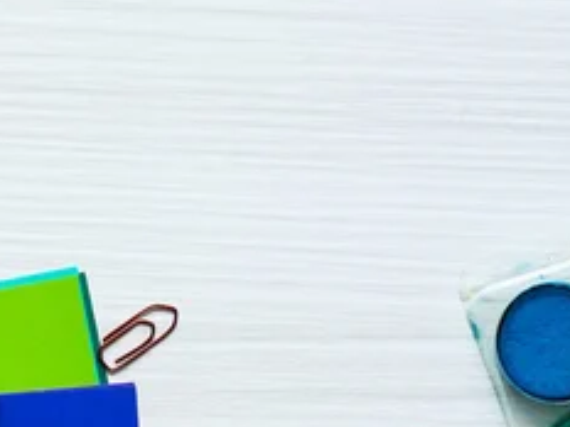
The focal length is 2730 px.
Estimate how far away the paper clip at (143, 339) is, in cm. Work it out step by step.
Endpoints: (99, 364), (177, 307)
True size ≈ 2.6 cm
Size in the image = √((177 − 99)² + (364 − 307)²) = 97 px
Depth = focal length × true size / size in the image = 2730 × 2.6 / 97 = 73.2 cm
